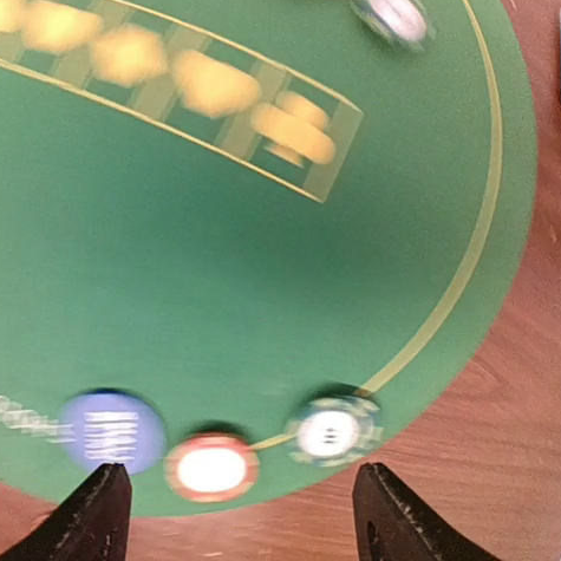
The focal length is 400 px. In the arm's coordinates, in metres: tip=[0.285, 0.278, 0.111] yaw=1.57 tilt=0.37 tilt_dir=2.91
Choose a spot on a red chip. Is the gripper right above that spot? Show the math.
Red chip: at (211, 467)
Spot straight below the gripper: (221, 376)
Error right in the image ~ -0.007 m
Error up in the image ~ -0.046 m
Image right, in the arm's axes = (cos(yaw), sin(yaw)) = (cos(1.57), sin(1.57)) = (0.001, 1.000)
Image up, in the arm's axes = (-sin(yaw), cos(yaw)) = (-1.000, 0.001)
Move = error right * image right + error up * image up = -0.007 * (0.001, 1.000) + (-0.046) * (-1.000, 0.001) = (0.046, -0.007) m
Target = tip + move = (0.285, 0.278) + (0.046, -0.007) = (0.331, 0.271) m
Length of the move = sqrt(0.046**2 + (-0.007)**2) = 0.047 m
Lined up (within 0.02 m)? 0.047 >= 0.02, so no
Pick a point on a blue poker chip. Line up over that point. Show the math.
Blue poker chip: at (117, 428)
Spot straight below the gripper: (221, 376)
Error right in the image ~ -0.053 m
Error up in the image ~ -0.025 m
Image right, in the arm's axes = (cos(yaw), sin(yaw)) = (cos(1.57), sin(1.57)) = (0.001, 1.000)
Image up, in the arm's axes = (-sin(yaw), cos(yaw)) = (-1.000, 0.001)
Move = error right * image right + error up * image up = -0.053 * (0.001, 1.000) + (-0.025) * (-1.000, 0.001) = (0.025, -0.053) m
Target = tip + move = (0.285, 0.278) + (0.025, -0.053) = (0.310, 0.225) m
Length of the move = sqrt(0.025**2 + (-0.053)**2) = 0.059 m
Lined up before the move (within 0.02 m)? 0.059 >= 0.02, so no
